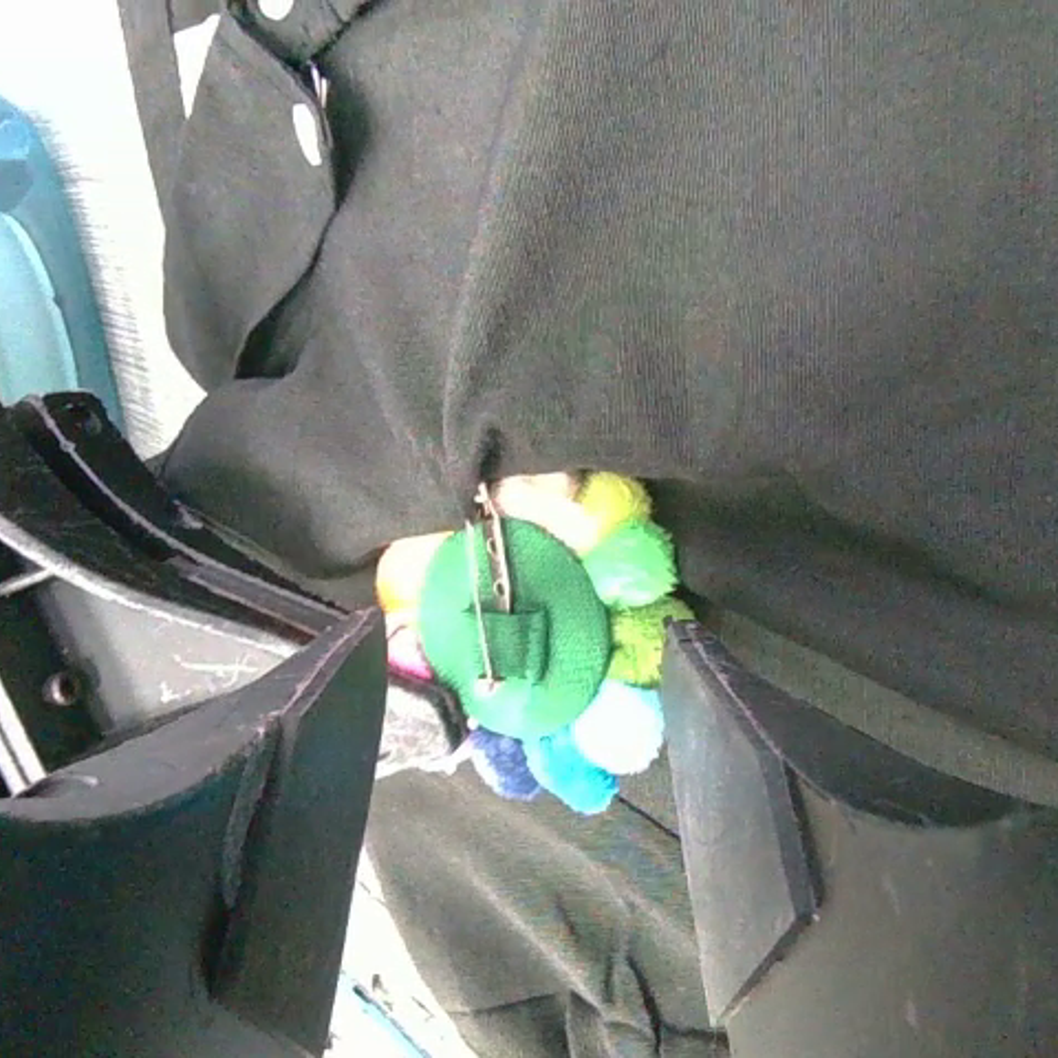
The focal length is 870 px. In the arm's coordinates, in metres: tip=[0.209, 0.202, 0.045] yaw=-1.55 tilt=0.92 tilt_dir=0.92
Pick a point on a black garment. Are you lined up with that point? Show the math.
Black garment: pixel (871, 276)
Spot straight below the gripper: (552, 617)
Offset right in the picture: about 0.040 m
Offset up in the picture: about 0.060 m
Picture right, in the arm's axes = (cos(yaw), sin(yaw)) = (cos(-1.55), sin(-1.55)) = (0.021, -1.000)
Picture up, in the arm's axes = (-sin(yaw), cos(yaw)) = (1.000, 0.021)
Move = offset right * picture right + offset up * picture up = 0.040 * (0.021, -1.000) + 0.060 * (1.000, 0.021) = (0.061, -0.039) m
Target = tip + move = (0.209, 0.202) + (0.061, -0.039) = (0.270, 0.163) m
Length of the move = sqrt(0.061^2 + (-0.039)^2) = 0.072 m
Lined up (within 0.02 m)? 0.072 >= 0.02, so no
